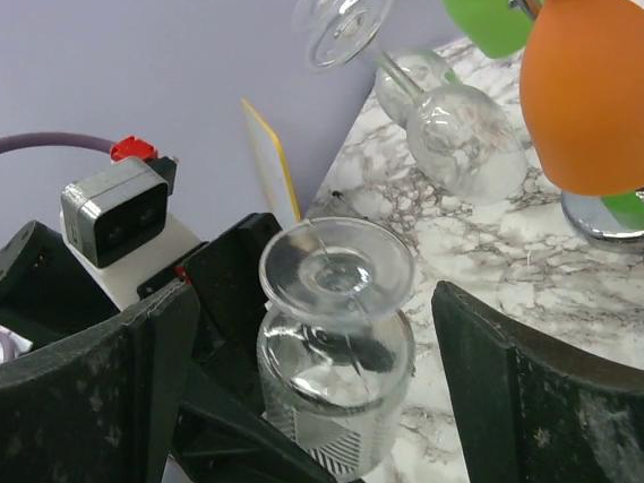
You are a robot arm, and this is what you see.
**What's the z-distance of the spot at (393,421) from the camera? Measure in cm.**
About 18.5 centimetres

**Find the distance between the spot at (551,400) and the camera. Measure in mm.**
About 68 millimetres

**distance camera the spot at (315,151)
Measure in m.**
About 1.003 metres

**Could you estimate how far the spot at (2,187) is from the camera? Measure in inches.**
About 28.1 inches

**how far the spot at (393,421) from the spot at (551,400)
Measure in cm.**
About 12.7 centimetres

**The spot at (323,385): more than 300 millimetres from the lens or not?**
No

